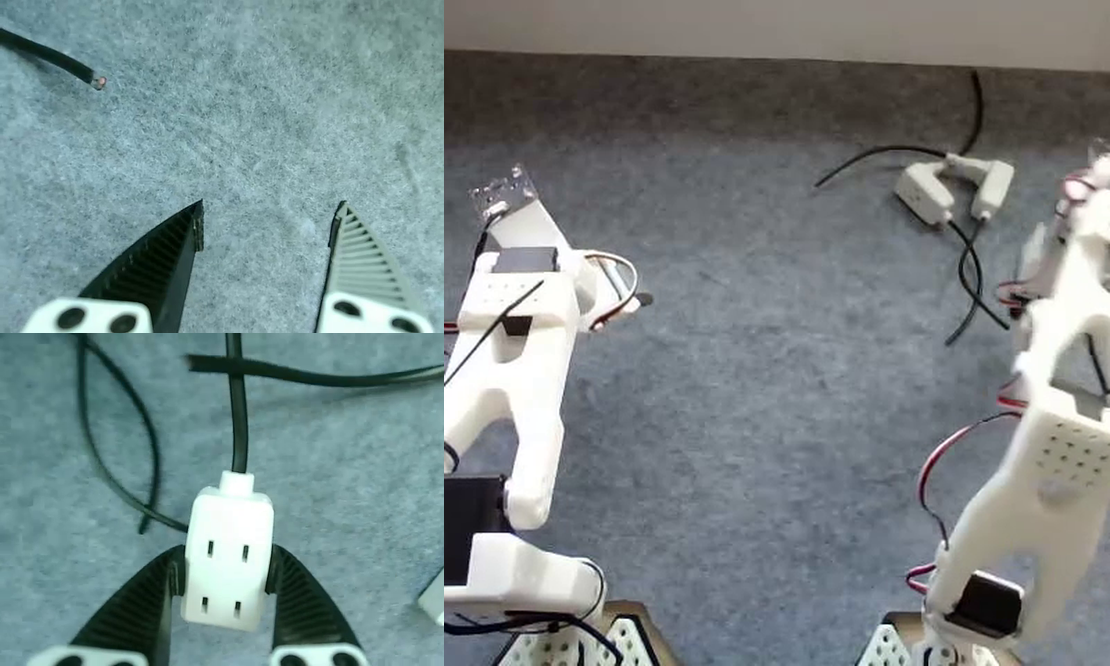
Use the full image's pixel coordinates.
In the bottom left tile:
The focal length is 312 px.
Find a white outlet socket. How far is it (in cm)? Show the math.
Position in the image: (228, 534)
Opposite edges: (217, 625), (239, 473)
Size in pixels = √((239 - 217)² + (625 - 473)²) = 154 px
Physical size ≈ 5.6 cm
Depth = focal length × physical size / size in pixels = 312 × 5.6 / 154 = 11.3 cm
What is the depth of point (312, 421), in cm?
14.7
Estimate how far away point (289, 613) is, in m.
0.09
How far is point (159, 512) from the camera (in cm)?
16.7
